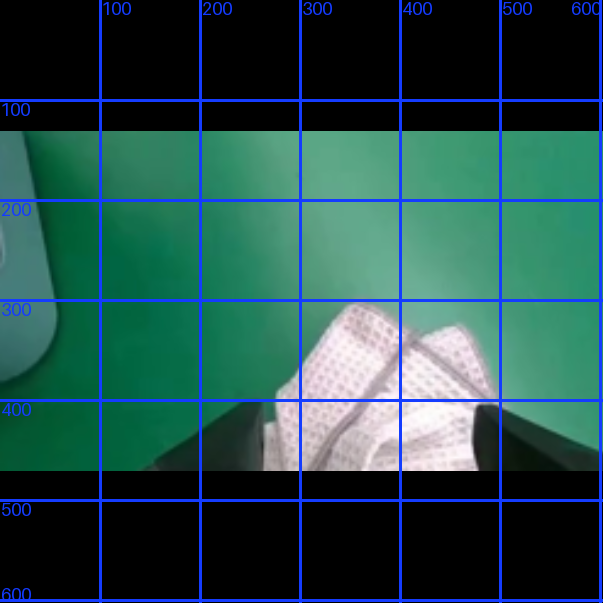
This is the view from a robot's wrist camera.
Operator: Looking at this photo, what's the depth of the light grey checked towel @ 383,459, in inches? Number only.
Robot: 11.1
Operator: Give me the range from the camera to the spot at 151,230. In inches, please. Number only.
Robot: 15.8
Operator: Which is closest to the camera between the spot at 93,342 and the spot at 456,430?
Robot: spot at 456,430
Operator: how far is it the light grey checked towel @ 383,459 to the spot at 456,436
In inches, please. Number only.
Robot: 1.8
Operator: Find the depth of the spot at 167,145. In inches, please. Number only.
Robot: 16.8
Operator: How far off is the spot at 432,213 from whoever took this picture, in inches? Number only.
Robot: 14.6
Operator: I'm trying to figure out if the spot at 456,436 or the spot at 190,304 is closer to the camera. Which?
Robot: spot at 456,436
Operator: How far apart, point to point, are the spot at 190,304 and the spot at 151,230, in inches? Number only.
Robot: 2.9
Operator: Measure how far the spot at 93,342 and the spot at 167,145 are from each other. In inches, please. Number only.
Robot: 6.8
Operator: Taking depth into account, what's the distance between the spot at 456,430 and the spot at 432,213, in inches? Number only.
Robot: 6.5
